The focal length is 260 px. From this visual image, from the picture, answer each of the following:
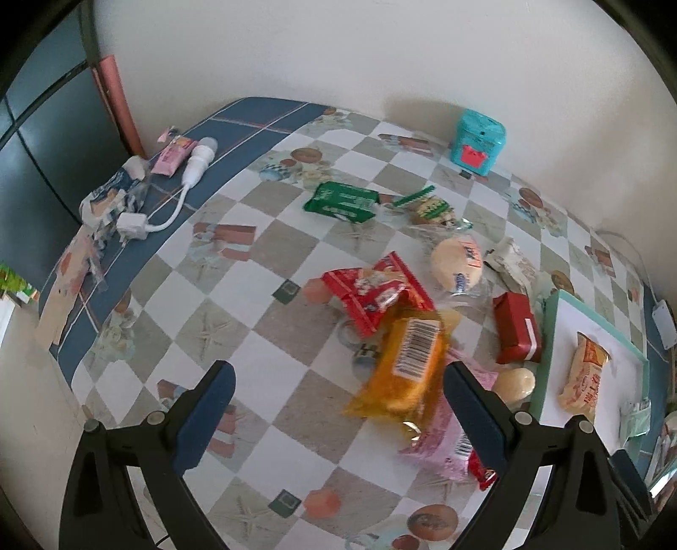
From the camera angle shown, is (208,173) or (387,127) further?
(387,127)

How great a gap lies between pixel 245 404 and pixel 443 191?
14.38 inches

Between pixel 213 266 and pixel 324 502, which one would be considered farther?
pixel 213 266

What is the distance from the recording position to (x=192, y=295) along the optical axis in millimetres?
255

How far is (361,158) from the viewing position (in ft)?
1.207

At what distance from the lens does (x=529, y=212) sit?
13.02 inches

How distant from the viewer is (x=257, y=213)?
0.309 meters

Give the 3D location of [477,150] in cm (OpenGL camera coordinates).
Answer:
(22.1, 22.1, -32.4)

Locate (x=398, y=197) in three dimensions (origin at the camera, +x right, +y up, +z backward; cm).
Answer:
(8.2, 12.5, -32.5)

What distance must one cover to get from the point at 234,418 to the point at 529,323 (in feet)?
0.991

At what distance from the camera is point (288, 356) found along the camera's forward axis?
0.229 metres

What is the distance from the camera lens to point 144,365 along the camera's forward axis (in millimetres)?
215

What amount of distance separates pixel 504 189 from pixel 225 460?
1.734 feet

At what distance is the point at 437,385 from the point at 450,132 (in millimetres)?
447

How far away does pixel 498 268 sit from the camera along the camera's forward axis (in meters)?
0.264

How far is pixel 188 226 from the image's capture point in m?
0.300

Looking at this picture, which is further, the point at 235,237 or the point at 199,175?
the point at 199,175
